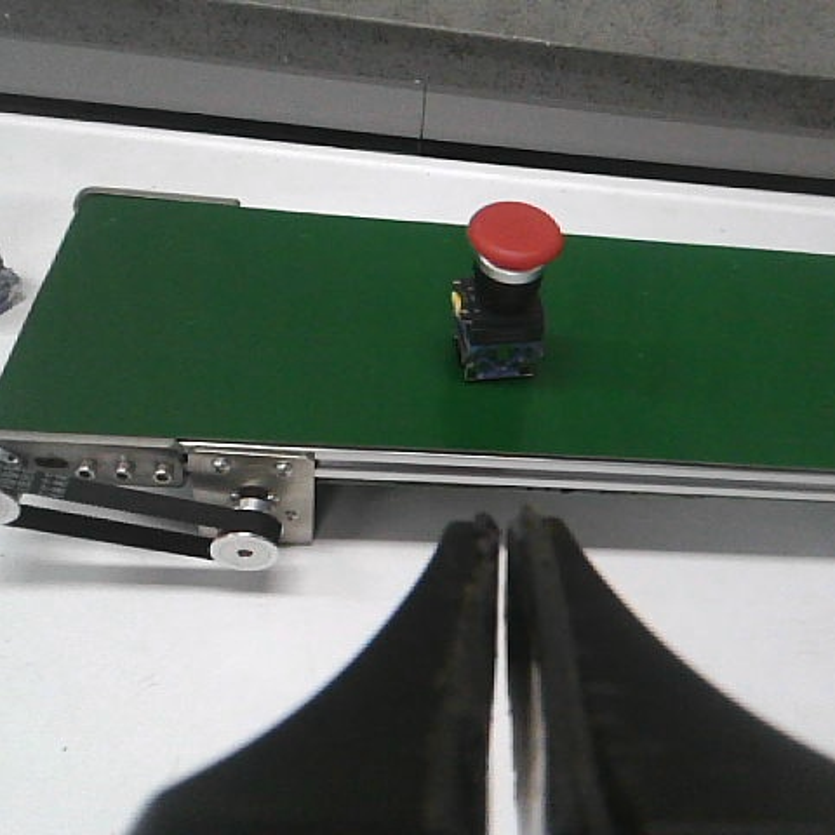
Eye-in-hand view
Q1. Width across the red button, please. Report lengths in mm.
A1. 36 millimeters

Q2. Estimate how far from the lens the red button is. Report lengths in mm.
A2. 329 millimeters

